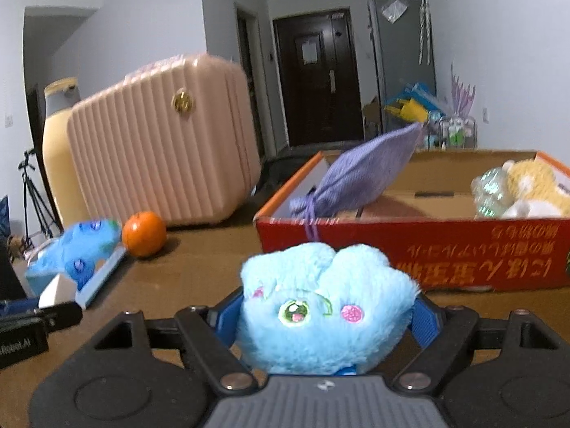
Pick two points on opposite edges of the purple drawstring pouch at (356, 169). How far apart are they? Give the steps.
Actual size ≈ 4.9 cm
Opposite edges: (344, 152), (377, 197)
Size in pixels = √((377 − 344)² + (197 − 152)²) = 56 px
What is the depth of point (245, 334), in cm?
10.9
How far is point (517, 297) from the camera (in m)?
0.210
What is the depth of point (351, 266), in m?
0.126
